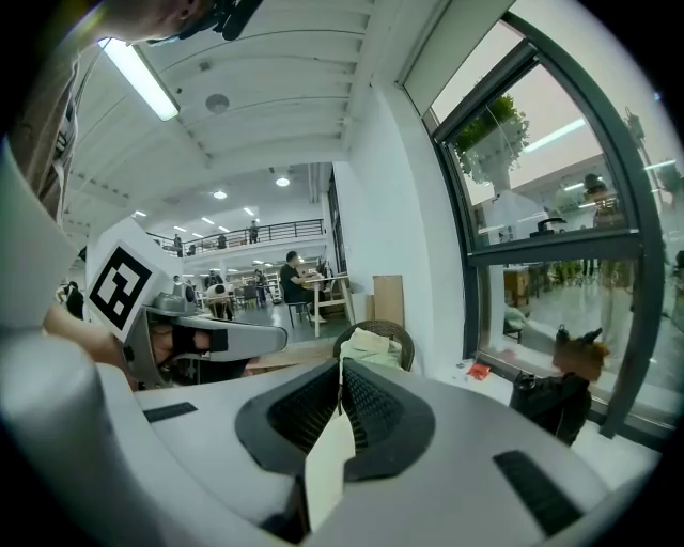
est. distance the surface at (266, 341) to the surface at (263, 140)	2.53 m
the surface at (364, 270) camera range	2.08 m
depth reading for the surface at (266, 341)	0.14 m
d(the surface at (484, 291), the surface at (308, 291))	2.23 m
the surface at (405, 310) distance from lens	1.16 m
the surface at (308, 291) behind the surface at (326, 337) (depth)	0.54 m
